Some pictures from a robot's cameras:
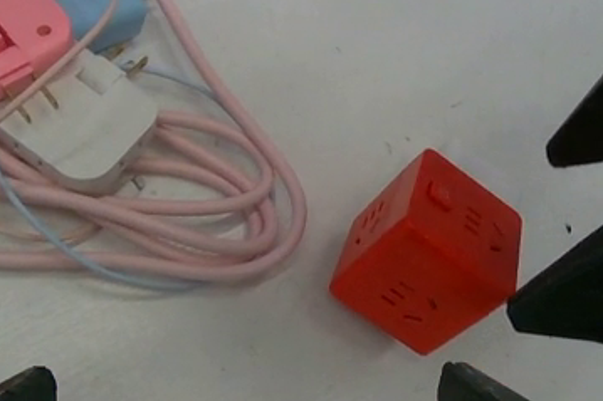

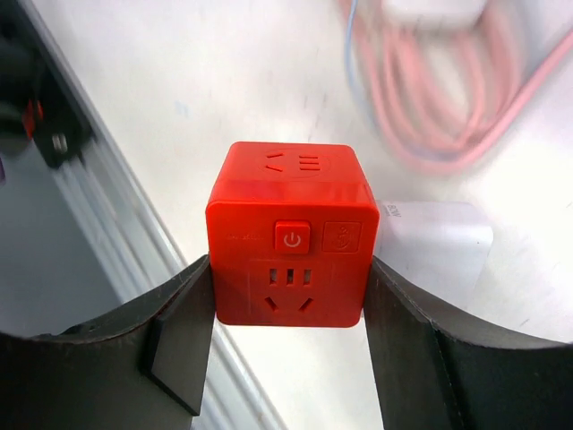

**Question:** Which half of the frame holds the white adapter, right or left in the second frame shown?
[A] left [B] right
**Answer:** B

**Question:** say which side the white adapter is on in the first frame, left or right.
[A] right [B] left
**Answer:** B

